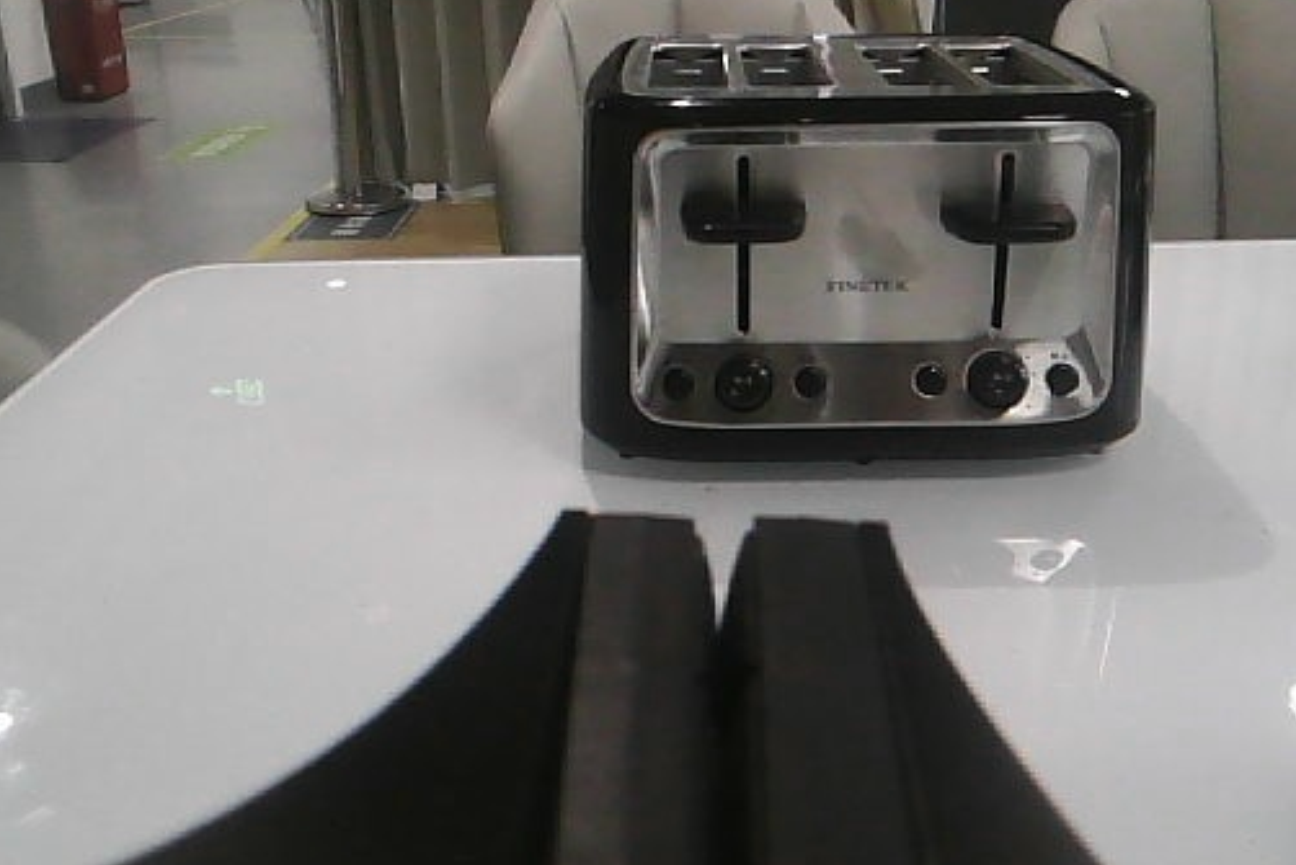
Is the toaster's width under 60 cm? Answer yes or no.
yes
Range to the toaster? Report lengths in centimetres. Digits only.
56.2
